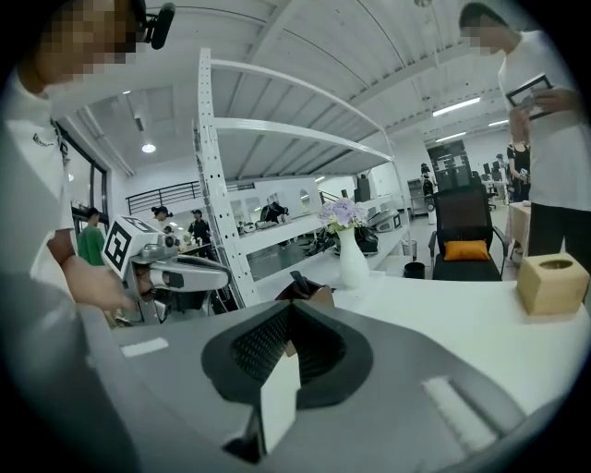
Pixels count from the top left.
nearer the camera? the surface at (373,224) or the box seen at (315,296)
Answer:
The box seen at (315,296).
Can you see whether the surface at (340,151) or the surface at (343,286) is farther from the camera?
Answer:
The surface at (340,151).
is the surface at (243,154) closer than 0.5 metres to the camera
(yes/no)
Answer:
No.
